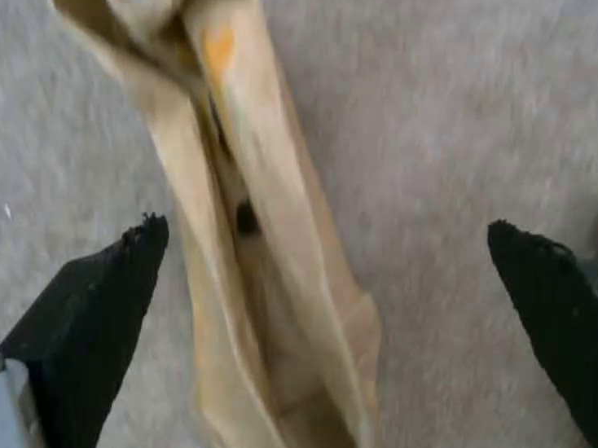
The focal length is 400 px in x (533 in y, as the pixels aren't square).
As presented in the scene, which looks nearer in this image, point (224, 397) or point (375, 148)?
point (224, 397)

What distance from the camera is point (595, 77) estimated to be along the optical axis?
0.178 metres

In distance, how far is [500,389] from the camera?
0.169 meters

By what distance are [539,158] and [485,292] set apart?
0.052 m

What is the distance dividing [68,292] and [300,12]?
15.9 centimetres

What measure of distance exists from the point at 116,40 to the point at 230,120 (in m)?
0.050

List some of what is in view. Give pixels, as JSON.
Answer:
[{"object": "crumpled brown paper bag", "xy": [264, 265]}]

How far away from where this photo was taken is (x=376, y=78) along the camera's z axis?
0.193 meters

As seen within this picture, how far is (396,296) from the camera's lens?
18.0 centimetres

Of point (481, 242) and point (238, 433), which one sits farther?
point (481, 242)

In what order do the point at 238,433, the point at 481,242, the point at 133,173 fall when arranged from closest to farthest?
the point at 238,433, the point at 481,242, the point at 133,173

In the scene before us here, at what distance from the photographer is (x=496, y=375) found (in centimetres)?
17.0

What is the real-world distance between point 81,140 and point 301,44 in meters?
0.124

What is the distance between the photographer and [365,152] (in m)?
0.190

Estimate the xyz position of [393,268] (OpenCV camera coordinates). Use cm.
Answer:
(4.4, 1.5, 18.1)

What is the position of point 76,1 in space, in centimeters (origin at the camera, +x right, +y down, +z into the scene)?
(-7.7, -5.8, 13.7)

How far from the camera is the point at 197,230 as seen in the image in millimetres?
147

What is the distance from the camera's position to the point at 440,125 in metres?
0.186
